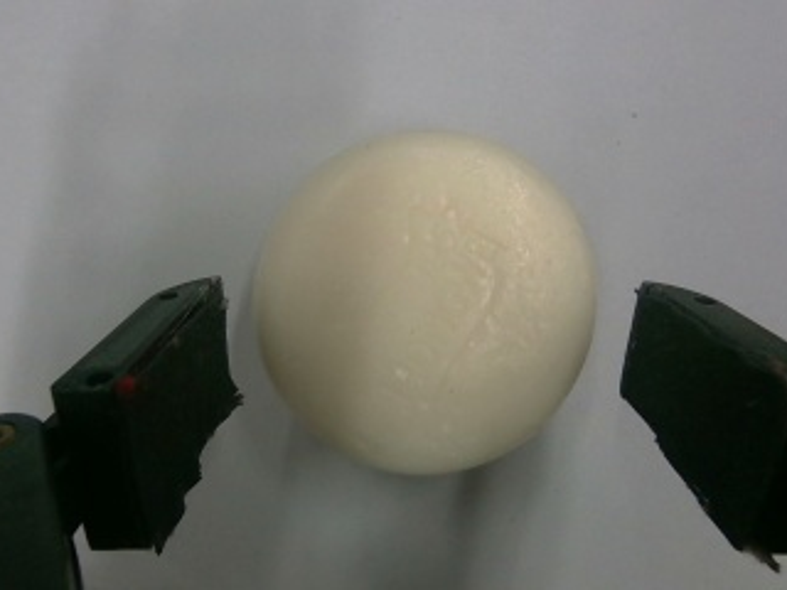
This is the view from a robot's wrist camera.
narrower than 50 mm, the round cream soap bar at (424, 298)?
Answer: no
